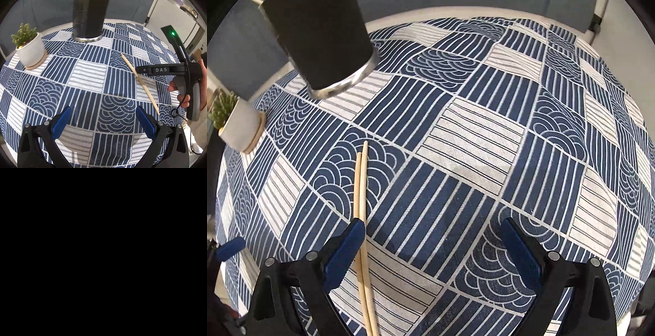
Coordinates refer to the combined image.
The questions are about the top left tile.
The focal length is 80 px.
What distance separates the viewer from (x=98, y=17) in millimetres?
165

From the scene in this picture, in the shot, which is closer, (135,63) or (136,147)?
(136,147)

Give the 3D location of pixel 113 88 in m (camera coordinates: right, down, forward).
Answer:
(0.022, 0.009, 0.163)

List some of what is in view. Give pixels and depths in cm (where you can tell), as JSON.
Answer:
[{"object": "black utensil holder", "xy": [89, 19], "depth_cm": 16.2}, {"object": "white pot", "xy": [30, 50]}]

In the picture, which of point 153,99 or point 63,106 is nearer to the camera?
point 63,106

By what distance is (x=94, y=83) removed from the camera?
0.160 m

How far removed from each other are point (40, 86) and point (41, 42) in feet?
0.350

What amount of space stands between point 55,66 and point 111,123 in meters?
0.172

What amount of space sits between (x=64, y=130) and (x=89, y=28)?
0.256 meters

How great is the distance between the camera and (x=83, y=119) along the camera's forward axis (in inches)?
4.85

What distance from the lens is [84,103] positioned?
0.137 metres

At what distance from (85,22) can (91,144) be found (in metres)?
0.282

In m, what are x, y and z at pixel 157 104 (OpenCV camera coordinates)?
(0.139, 0.052, 0.165)

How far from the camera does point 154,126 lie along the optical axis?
0.194 ft

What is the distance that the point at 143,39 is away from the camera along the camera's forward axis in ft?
1.115

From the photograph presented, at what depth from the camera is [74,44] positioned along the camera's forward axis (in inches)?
8.21

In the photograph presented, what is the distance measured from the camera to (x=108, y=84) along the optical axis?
0.542 feet

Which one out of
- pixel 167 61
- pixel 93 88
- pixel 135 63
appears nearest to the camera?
pixel 93 88
